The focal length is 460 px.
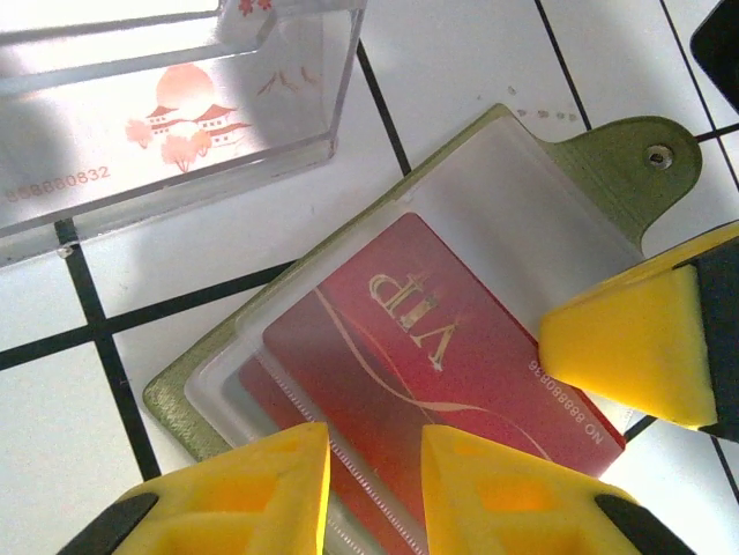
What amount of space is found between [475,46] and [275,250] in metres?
0.119

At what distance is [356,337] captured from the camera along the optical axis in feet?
0.388

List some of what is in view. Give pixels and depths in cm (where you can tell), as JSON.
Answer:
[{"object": "red credit card", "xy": [438, 347], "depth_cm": 11.8}, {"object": "clear plastic box", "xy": [173, 116]}, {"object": "olive-green card holder", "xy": [624, 163], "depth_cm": 19.6}]

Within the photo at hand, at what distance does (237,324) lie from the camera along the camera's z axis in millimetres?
118

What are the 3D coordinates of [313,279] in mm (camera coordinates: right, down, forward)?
(-15, 0, 124)

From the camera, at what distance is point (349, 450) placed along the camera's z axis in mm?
114

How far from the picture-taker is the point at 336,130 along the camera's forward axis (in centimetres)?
14.5

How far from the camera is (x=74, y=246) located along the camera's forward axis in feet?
0.357

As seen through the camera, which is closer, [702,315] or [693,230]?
[702,315]

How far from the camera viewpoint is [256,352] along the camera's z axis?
11.5 centimetres

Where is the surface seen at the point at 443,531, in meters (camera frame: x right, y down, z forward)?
(0.012, 0.039, 0.071)

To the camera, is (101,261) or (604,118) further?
(604,118)

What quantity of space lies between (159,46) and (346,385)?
8.6cm

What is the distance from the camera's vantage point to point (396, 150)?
15.3 centimetres

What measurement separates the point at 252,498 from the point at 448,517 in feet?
0.101

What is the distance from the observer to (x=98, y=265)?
4.34 inches

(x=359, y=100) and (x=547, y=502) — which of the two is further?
(x=359, y=100)

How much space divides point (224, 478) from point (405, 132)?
123 millimetres
